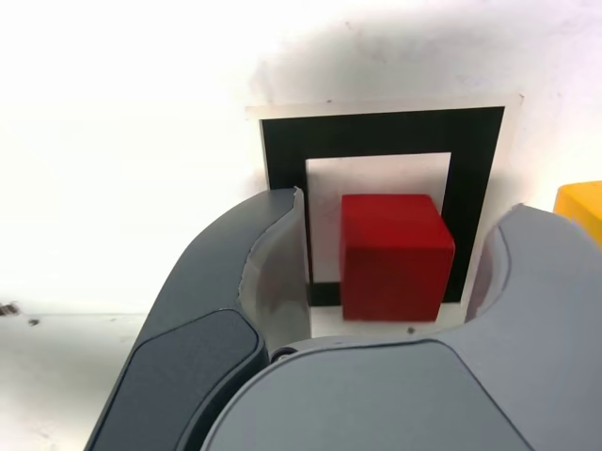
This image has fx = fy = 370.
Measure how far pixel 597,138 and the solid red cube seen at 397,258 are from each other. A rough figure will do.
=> 10 centimeters
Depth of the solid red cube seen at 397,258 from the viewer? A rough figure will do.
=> 14 centimeters
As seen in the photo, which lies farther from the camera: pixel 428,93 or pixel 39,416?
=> Pixel 39,416
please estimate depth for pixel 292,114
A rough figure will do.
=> 15 centimeters
